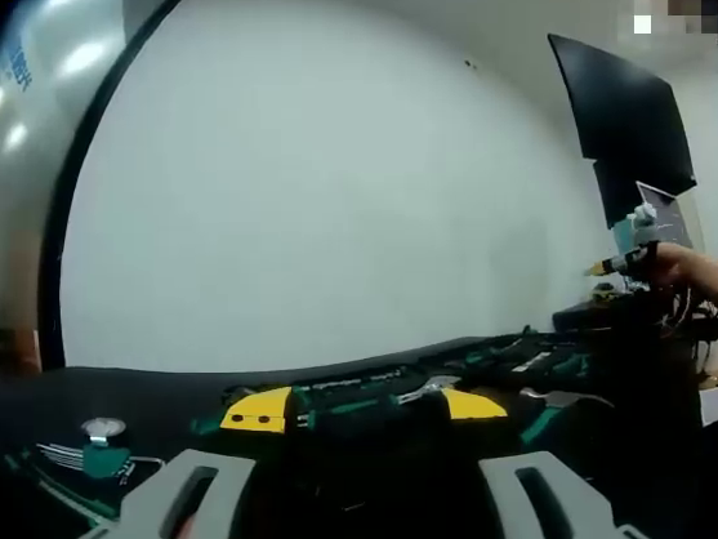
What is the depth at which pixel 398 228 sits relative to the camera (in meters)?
0.79

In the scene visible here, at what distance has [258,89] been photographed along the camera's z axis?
2.145ft

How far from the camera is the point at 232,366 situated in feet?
1.79

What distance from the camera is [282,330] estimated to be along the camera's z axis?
0.61 metres

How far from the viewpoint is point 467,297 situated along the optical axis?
0.88 metres

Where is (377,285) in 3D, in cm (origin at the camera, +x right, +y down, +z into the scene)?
(4.8, 4.3, 73.6)

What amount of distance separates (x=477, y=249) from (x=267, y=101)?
2.826 ft

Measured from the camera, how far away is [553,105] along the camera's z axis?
162.7 centimetres

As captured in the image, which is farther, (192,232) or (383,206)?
(383,206)

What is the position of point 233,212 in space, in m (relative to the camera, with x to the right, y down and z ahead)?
(-0.299, -0.137, 0.595)

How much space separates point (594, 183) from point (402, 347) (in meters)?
2.65

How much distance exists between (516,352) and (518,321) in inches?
29.40

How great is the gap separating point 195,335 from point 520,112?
196.9 cm

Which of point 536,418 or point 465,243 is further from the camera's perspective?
point 465,243

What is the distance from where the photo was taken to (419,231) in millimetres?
822

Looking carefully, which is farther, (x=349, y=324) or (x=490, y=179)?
(x=490, y=179)

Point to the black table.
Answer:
(30, 393)

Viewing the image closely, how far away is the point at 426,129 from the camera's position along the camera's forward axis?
91.3cm
